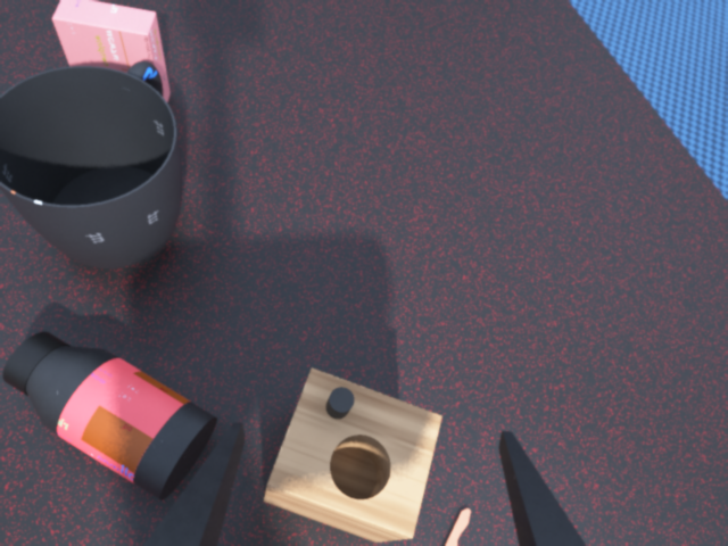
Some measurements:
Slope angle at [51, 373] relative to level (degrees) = 26
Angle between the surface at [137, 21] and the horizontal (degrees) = 0
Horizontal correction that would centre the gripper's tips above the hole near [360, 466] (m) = 0.009
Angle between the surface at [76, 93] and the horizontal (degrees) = 88
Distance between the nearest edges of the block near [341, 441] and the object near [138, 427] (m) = 0.037
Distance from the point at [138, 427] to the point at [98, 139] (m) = 0.188
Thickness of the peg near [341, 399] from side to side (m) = 0.011
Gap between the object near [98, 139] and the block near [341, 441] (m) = 0.122
